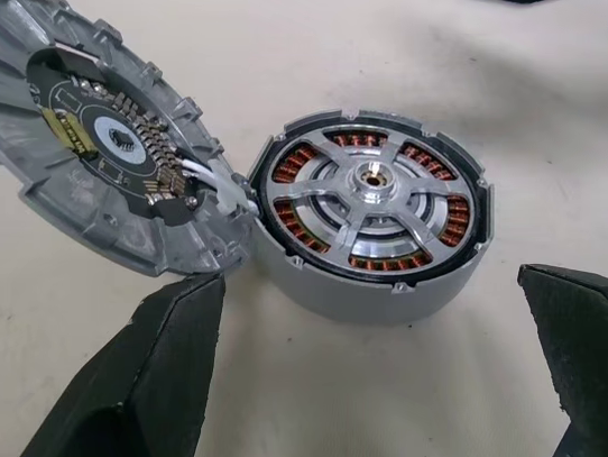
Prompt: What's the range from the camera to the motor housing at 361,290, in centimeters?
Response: approx. 13.3 centimeters

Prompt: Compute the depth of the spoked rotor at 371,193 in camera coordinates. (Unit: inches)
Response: approx. 6.0 inches

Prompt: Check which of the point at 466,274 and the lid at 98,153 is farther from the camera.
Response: the point at 466,274

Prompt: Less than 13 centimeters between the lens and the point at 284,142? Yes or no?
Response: no

